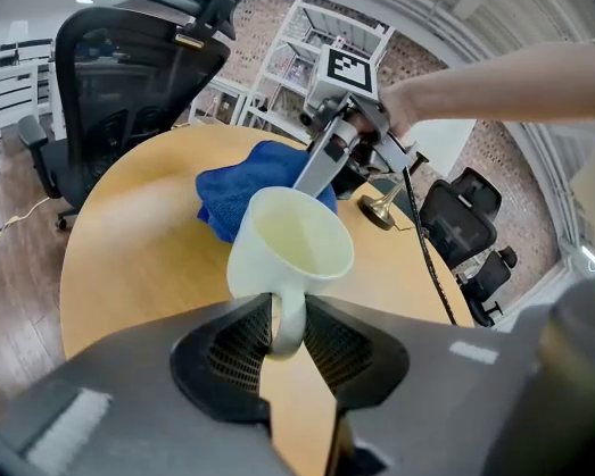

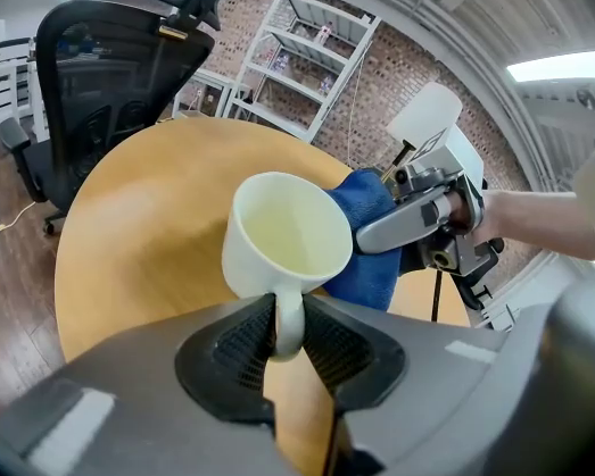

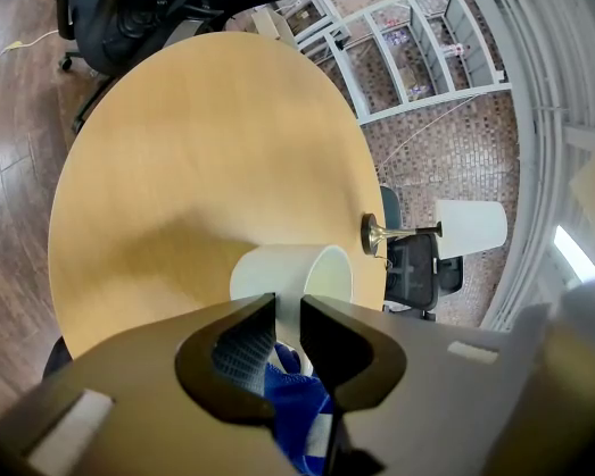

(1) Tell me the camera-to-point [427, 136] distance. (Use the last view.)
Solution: 60.2 in
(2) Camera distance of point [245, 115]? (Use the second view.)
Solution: 76.0 in
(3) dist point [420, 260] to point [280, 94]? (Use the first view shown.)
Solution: 96.8 in
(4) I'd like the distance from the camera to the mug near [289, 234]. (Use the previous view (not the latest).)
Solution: 5.9 in
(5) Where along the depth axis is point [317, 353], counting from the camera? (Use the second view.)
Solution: 3.9 in
